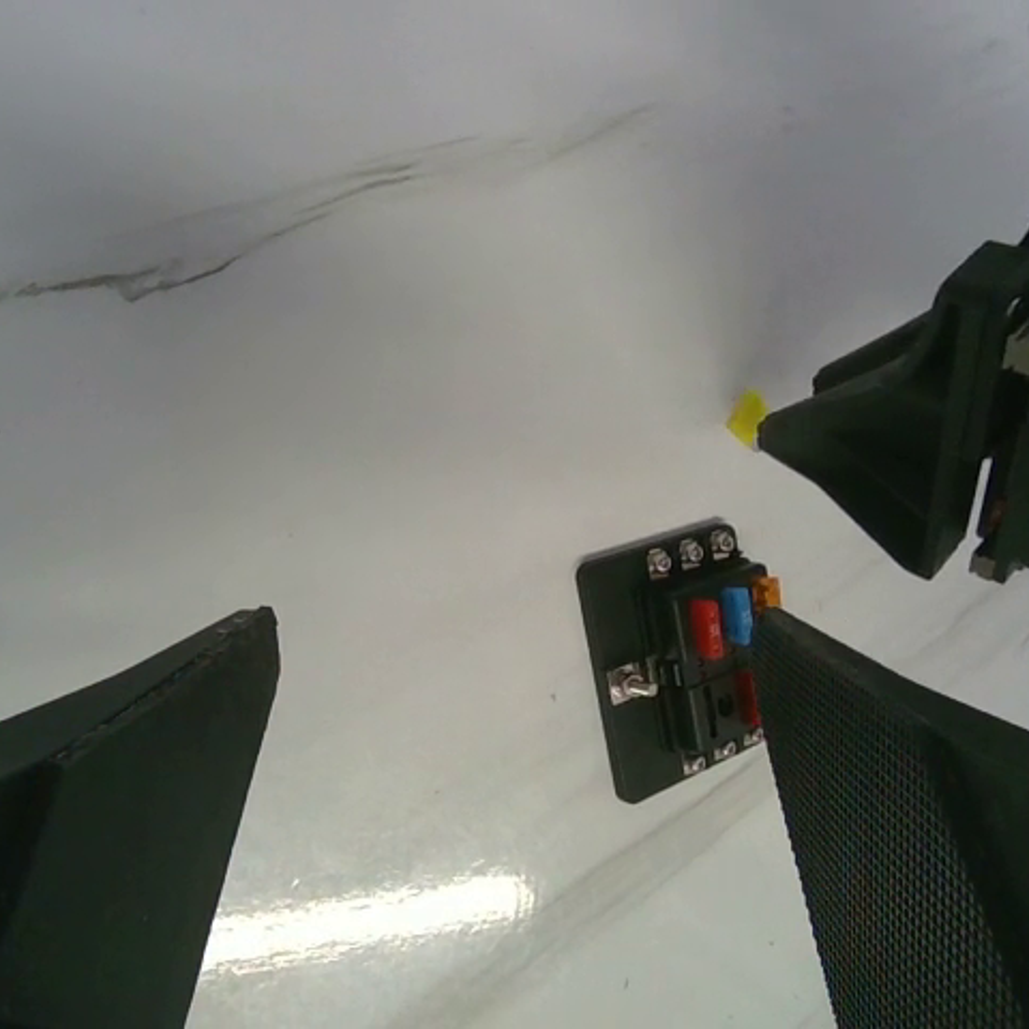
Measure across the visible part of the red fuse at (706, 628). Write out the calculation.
Actual size ≈ 2.0 cm
Opposite edges: (703, 599), (711, 659)
Size in pixels = sqrt((711 - 703)^2 + (659 - 599)^2) = 61 px
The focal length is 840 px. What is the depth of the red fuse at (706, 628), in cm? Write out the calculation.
Distance = focal length * actual size / size in pixels = 840 * 2.0 / 61 = 27.5 cm
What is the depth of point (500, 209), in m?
0.272
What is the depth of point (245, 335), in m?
0.232
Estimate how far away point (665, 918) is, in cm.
30.4
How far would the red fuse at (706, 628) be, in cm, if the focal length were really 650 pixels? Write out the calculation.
Distance = focal length * actual size / size in pixels = 650 * 2.0 / 61 = 21.3 cm
